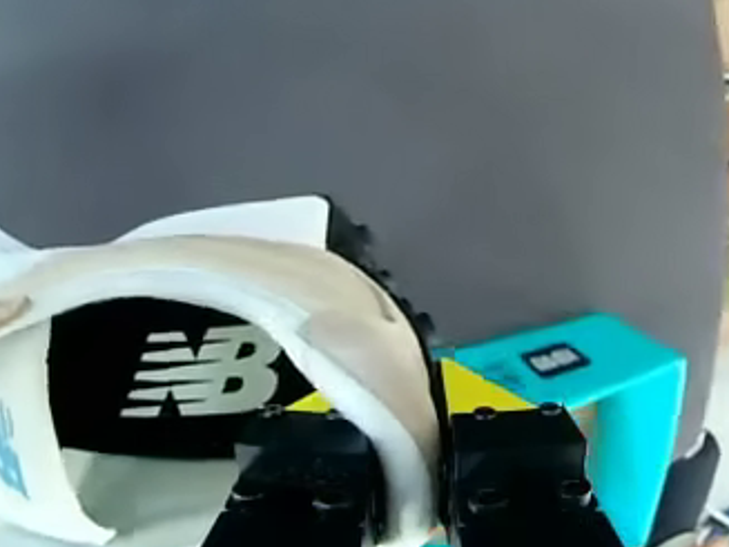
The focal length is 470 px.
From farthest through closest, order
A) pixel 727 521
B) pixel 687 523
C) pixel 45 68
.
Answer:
pixel 727 521 → pixel 687 523 → pixel 45 68

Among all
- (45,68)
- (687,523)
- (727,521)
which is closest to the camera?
(45,68)

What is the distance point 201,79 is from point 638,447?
23.29 inches

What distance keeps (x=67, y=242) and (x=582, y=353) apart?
50.4 centimetres

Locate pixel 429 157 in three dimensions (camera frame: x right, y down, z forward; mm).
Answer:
(59, -105, 419)

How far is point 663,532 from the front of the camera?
3.563 ft

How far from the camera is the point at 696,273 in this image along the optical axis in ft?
1.675

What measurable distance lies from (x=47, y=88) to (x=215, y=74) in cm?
17.4

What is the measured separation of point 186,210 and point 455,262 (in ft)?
0.844

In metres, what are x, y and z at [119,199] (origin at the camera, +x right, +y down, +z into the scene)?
(-0.227, -0.057, 0.391)

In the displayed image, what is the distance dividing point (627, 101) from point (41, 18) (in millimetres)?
619

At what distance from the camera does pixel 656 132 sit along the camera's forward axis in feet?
1.465

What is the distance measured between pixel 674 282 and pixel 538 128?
0.937 ft

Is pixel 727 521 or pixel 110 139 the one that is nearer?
pixel 110 139

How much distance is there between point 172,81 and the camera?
1.205 ft

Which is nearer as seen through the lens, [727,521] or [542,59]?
[542,59]

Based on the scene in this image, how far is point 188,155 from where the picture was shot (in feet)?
1.274

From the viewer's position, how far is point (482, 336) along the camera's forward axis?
47.9 cm

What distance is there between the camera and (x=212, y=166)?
1.294 feet

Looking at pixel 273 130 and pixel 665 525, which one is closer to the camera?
pixel 273 130

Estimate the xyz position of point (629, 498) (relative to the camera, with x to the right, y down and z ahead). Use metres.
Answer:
(0.313, 0.301, 0.476)

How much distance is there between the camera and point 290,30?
1.208 ft

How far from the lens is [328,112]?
395mm
